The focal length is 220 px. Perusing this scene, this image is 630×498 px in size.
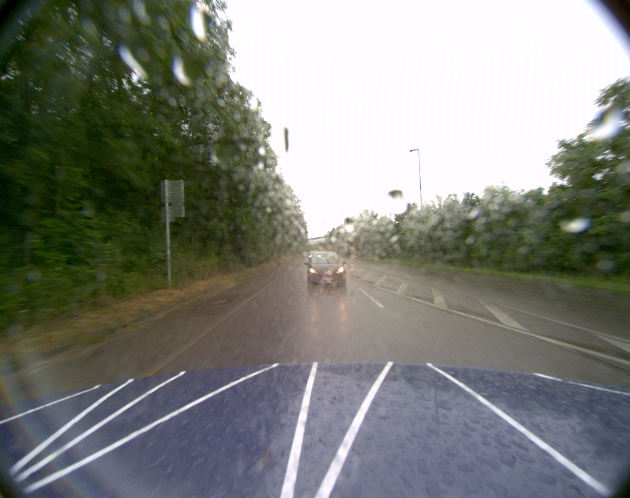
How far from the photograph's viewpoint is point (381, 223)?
3406 centimetres

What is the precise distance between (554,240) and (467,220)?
6.87 meters

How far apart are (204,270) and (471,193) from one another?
57.1 feet

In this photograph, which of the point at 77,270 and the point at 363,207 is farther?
the point at 363,207

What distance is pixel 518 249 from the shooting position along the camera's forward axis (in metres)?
12.0

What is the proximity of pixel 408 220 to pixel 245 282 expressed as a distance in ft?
72.8

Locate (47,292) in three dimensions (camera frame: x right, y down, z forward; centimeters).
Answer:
(-543, 84, 447)

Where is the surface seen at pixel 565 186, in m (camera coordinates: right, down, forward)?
(11.98, -3.11, 10.64)

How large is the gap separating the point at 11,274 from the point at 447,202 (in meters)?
21.9

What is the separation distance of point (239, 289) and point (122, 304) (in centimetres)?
439

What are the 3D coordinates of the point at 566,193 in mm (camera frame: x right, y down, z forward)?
(10715, -2471, 9478)

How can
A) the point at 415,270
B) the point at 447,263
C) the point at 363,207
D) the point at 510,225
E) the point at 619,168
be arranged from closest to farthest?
the point at 619,168 < the point at 510,225 < the point at 415,270 < the point at 447,263 < the point at 363,207

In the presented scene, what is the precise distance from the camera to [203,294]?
8.70 meters

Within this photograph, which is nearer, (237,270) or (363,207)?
(237,270)

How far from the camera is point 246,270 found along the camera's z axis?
15795 mm

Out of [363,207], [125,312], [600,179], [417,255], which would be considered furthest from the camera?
[363,207]

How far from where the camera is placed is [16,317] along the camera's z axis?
4.00m

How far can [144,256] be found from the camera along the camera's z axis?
7.72 meters

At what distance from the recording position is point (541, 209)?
11344 mm

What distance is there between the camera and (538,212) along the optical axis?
11393 millimetres

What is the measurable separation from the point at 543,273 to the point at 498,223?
184 inches

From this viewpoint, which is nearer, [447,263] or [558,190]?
[558,190]

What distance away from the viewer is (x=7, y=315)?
3.74 meters
